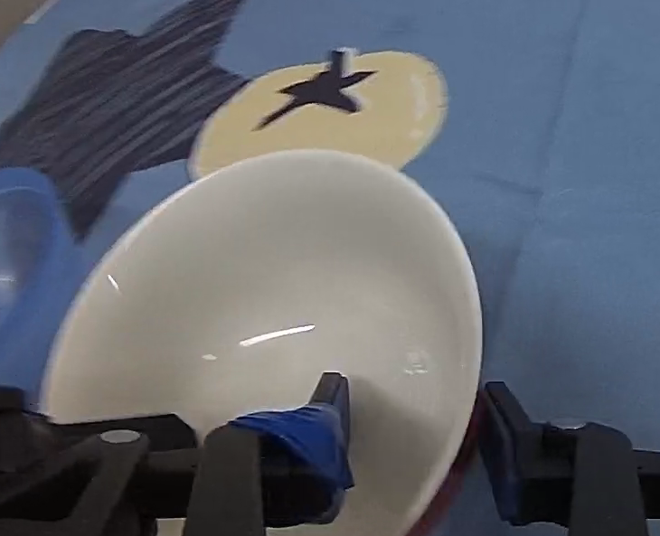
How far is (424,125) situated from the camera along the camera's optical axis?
252mm

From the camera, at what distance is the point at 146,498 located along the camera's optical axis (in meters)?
0.08

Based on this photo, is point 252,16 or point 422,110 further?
point 252,16

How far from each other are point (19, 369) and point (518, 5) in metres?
0.26

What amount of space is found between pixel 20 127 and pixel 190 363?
0.26 meters

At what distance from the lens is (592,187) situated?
0.21 m

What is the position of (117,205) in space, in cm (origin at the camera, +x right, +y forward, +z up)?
(-9.2, 28.0, 2.6)

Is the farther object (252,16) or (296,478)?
(252,16)

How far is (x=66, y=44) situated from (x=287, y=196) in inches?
12.76

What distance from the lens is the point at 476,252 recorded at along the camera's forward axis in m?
0.21

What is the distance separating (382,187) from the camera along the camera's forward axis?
144mm

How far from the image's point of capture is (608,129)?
0.732 feet

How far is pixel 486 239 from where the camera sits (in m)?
0.21

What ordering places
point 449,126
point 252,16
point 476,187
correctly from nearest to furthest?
point 476,187 → point 449,126 → point 252,16

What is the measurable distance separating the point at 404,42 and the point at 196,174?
0.11 meters

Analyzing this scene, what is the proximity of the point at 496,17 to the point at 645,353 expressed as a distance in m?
0.18

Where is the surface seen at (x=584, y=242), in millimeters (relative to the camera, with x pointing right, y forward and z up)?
(78, 198, 7)

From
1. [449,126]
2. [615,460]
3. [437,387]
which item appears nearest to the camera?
[615,460]

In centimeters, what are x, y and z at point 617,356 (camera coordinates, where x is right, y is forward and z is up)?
(7.8, 17.2, -2.5)

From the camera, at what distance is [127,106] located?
0.33 metres

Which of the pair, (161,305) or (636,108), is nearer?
(161,305)

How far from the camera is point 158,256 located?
16.4 cm

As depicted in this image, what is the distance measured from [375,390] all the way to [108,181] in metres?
0.19
